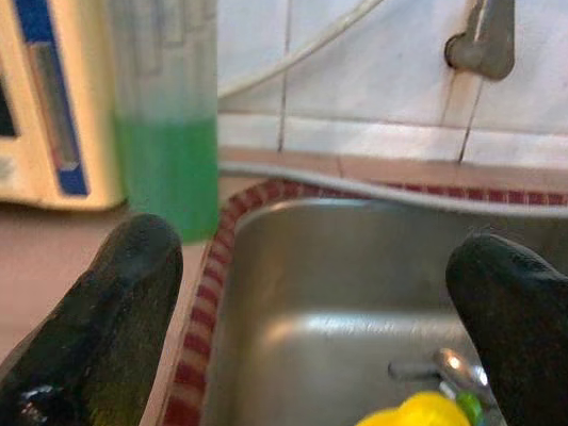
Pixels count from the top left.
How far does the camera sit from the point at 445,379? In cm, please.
38.3 cm
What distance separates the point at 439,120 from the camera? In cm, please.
43.1 cm
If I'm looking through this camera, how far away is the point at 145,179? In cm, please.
25.6 cm
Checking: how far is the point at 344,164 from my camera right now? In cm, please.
42.2 cm
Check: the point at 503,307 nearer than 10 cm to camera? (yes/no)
yes
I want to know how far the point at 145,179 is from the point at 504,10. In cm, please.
28.9 cm
